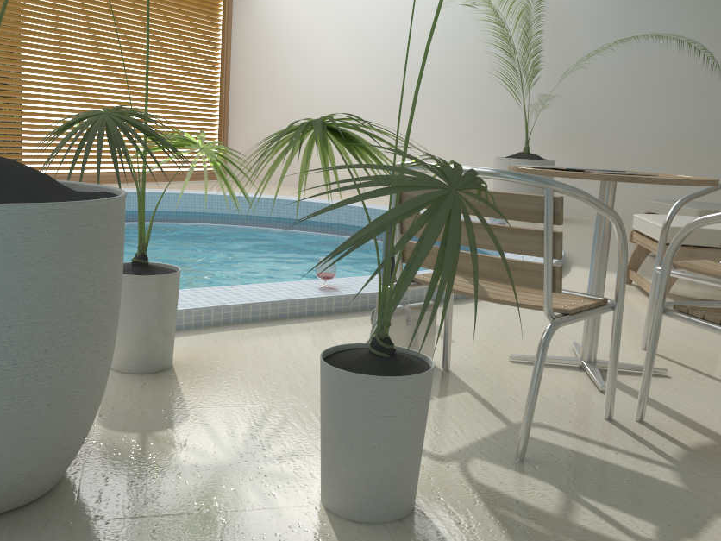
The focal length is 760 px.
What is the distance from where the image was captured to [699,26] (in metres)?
8.28

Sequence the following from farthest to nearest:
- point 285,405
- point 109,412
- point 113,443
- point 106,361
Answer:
point 285,405 → point 109,412 → point 113,443 → point 106,361

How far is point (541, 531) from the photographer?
1631 mm

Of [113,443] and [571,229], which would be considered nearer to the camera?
[113,443]

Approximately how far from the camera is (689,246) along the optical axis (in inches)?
158

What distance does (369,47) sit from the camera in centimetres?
1017

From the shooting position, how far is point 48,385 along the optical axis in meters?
1.44

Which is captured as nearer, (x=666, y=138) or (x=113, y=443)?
(x=113, y=443)

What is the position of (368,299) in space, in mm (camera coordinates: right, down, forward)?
(37, 136, 3552)

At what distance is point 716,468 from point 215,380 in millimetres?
1454

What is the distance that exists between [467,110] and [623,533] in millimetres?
8425

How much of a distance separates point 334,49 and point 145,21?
255 centimetres

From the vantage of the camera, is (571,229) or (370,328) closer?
(370,328)

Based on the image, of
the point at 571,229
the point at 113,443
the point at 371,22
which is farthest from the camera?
the point at 371,22

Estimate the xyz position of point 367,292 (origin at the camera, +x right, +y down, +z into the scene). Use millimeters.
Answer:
(33, 104, 3547)

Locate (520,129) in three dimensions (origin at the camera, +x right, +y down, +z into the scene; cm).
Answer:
(194, -171, 934)

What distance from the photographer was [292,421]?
7.01 feet

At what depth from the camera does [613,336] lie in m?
2.27

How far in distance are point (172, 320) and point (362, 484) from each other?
113 cm

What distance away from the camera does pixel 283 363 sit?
265cm

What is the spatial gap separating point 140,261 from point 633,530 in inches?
64.1

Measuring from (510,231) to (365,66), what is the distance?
28.3 feet

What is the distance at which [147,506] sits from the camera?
1.61m
